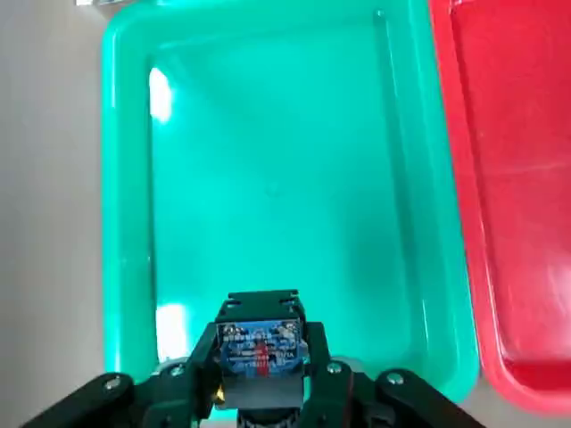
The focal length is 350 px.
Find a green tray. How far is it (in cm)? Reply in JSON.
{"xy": [277, 156], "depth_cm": 28.8}
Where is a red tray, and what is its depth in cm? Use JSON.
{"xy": [504, 49], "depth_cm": 27.5}
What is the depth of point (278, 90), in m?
0.29
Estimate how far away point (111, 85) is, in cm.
28.5
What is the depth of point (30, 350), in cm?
29.6
